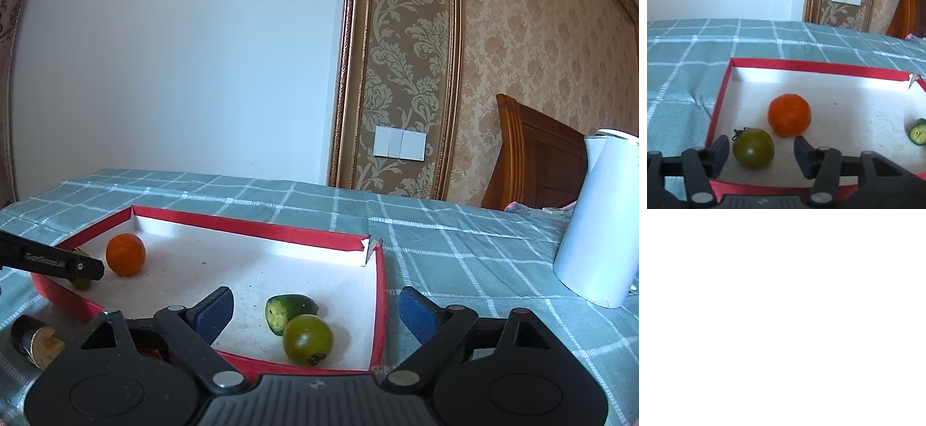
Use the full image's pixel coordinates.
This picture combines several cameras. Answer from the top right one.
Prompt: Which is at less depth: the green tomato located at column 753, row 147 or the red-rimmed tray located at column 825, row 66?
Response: the green tomato

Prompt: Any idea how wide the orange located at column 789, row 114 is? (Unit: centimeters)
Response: 4 cm

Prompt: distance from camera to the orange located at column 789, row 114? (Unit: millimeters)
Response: 187 mm

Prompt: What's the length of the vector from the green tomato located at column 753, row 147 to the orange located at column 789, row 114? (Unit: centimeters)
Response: 5 cm

